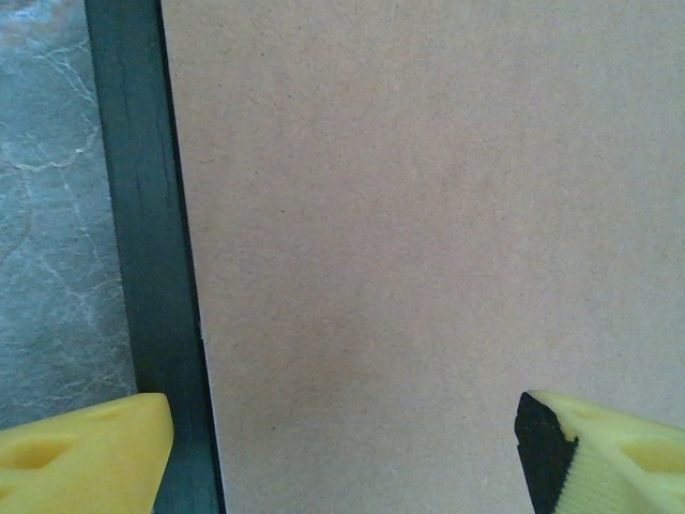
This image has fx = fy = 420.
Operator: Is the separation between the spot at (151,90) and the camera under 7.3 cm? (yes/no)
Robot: No.
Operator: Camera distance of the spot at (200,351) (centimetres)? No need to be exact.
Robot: 11 cm, roughly.
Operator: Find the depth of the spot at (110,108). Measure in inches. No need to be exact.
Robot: 4 in, roughly.
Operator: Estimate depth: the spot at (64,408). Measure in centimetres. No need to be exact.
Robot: The depth is 10 cm.
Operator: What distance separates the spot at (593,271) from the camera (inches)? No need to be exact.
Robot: 7 in, roughly.
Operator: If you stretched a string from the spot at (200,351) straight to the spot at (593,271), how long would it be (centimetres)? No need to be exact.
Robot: I'd say 16 cm.
